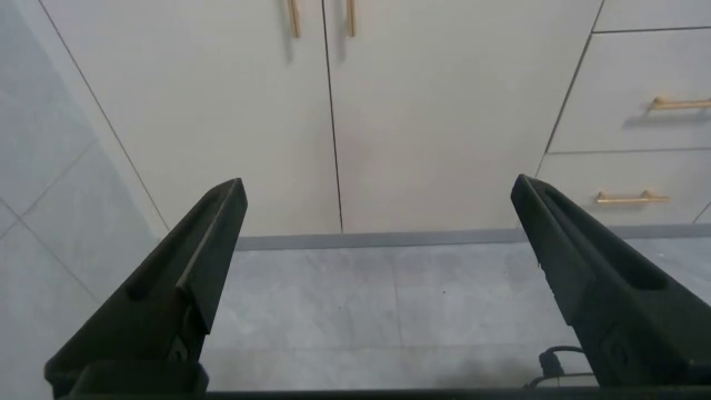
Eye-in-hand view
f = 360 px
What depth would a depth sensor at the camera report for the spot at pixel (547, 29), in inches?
20.6 inches
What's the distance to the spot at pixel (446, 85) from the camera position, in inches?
22.8 inches
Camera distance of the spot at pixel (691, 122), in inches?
24.7 inches
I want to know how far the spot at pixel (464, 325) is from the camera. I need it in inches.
29.6 inches
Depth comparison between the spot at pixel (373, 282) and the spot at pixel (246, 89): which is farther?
The spot at pixel (373, 282)
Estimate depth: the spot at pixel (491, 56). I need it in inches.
21.6 inches
